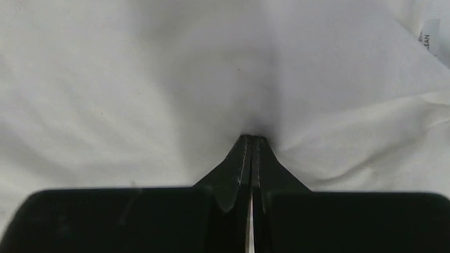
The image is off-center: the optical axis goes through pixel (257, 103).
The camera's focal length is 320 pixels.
### how far is the small label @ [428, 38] from the camera along each axis (x right, y down, z forward)? give three numbers in millimeters.
(67, -26, 123)

